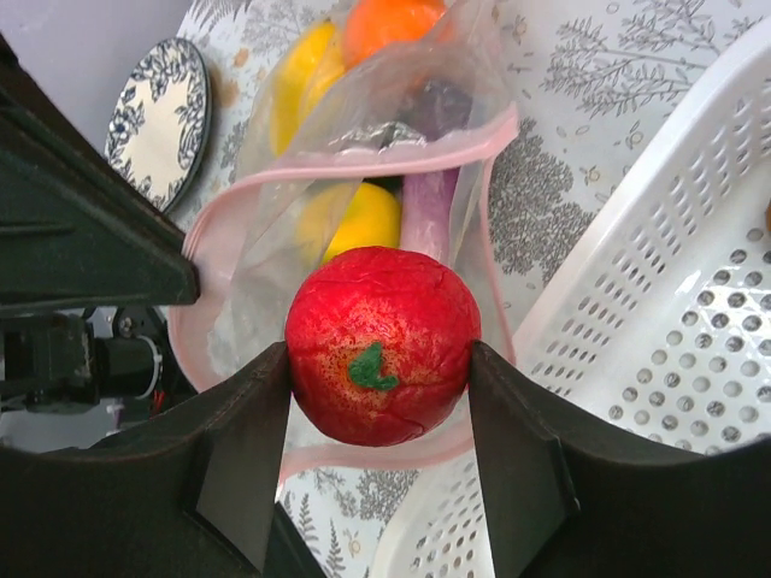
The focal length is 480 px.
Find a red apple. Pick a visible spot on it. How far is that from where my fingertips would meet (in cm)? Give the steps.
Where the fingertips would meet: at (381, 355), depth ~ 14.9 cm
Red apple: at (383, 324), depth ~ 12.7 cm
Ahead = object depth - fingertip depth = 12.7 - 14.9 = -2.2 cm
Right of the fingertips ~ 0.1 cm
Down from the fingertips ~ -1.1 cm
Total distance = sqrt(ahead**2 + right**2 + down**2) = sqrt((-2.2)**2 + 0.1**2 + (-1.1)**2) = 2.5 cm
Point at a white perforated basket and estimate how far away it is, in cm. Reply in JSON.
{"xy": [648, 330], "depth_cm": 23.9}
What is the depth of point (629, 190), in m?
0.176
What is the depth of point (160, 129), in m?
0.547
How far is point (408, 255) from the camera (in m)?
0.146
